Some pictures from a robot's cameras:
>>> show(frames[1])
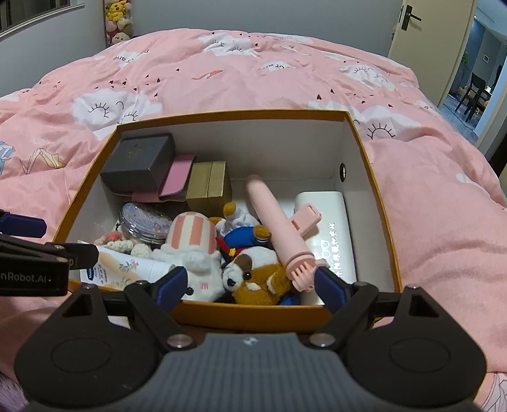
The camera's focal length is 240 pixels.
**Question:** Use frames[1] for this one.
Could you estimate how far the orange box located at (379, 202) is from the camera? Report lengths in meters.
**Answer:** 0.197 m

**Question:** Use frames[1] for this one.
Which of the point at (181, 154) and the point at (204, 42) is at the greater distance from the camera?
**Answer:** the point at (204, 42)

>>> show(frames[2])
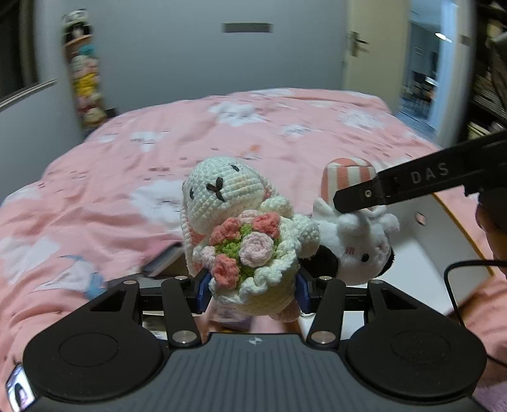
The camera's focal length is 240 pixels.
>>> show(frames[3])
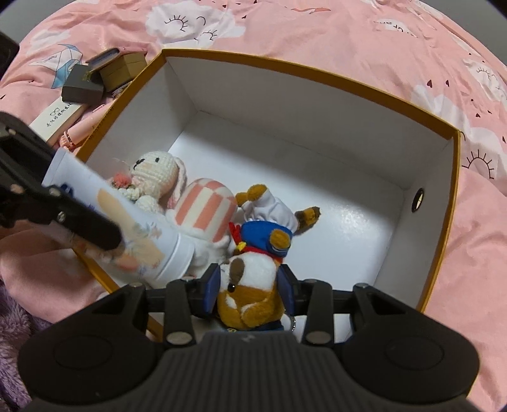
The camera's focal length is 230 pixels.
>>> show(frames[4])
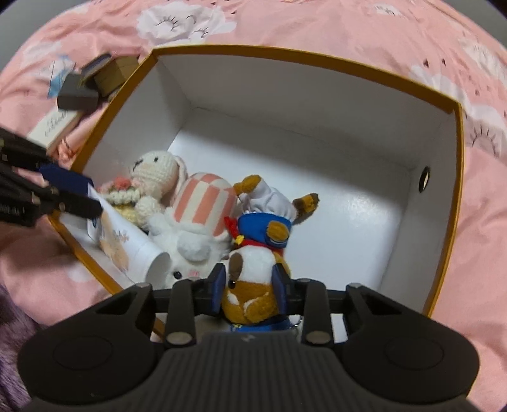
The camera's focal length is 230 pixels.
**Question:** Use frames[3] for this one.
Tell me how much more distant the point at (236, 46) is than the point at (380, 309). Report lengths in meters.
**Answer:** 0.192 m

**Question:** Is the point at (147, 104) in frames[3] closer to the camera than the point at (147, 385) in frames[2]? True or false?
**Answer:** false

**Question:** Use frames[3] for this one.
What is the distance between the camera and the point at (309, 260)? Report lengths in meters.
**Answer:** 0.212 m

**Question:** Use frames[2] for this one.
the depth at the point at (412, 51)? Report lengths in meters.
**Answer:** 1.771 m

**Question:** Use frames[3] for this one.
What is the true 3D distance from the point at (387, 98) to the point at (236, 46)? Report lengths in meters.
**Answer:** 0.222 m

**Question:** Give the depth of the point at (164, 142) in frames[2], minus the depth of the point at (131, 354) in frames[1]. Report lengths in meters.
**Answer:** 0.610 m

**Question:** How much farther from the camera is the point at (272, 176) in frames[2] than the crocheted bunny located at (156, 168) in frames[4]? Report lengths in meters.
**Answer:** 0.286 m

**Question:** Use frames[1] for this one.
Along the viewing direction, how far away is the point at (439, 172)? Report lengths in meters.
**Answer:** 0.299 m

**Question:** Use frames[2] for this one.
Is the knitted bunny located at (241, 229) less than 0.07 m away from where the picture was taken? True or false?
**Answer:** false

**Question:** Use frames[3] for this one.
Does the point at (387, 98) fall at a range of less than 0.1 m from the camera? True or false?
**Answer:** false

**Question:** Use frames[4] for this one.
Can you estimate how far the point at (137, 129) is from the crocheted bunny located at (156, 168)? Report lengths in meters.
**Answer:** 0.068 m

